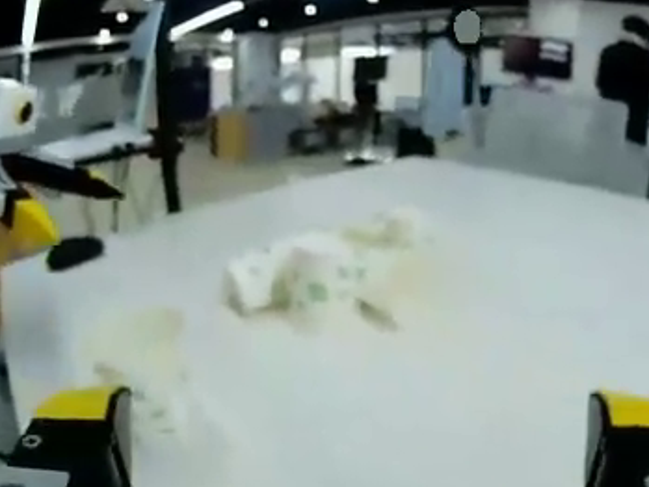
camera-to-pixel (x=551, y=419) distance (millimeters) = 232
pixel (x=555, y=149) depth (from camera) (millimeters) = 970
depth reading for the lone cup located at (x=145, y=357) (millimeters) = 193
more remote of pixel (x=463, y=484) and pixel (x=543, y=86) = pixel (x=543, y=86)
